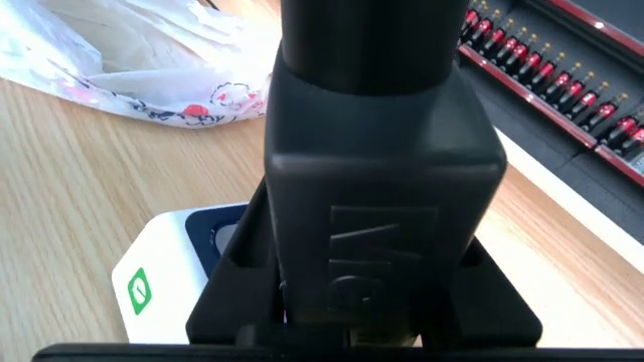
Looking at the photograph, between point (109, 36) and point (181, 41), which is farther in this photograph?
point (181, 41)

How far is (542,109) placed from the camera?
179.1cm

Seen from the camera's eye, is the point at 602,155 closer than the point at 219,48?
No

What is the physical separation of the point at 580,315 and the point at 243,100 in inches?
18.47

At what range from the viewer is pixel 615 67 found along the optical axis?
1.675 metres

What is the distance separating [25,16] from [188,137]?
5.32 inches

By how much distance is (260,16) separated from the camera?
622mm

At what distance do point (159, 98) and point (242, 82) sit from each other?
0.105 m

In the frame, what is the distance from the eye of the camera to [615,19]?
5.381ft

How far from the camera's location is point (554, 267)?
1.326 feet

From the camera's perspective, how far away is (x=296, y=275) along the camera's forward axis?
0.220ft

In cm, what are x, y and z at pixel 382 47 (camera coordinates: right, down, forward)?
(1.0, -2.0, 5.0)

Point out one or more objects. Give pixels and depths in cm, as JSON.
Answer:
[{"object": "dark bottle", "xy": [382, 172], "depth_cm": 4.9}, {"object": "scanner", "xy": [161, 277], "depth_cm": 14.0}, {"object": "bag", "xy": [132, 60], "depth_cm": 34.5}]

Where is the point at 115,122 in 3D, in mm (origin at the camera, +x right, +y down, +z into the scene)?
(-167, -49, 272)

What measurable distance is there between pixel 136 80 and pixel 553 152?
212.8 centimetres

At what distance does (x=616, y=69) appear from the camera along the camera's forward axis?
1674 millimetres

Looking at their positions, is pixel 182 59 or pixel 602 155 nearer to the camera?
pixel 182 59

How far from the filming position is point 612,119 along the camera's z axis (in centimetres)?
168.2
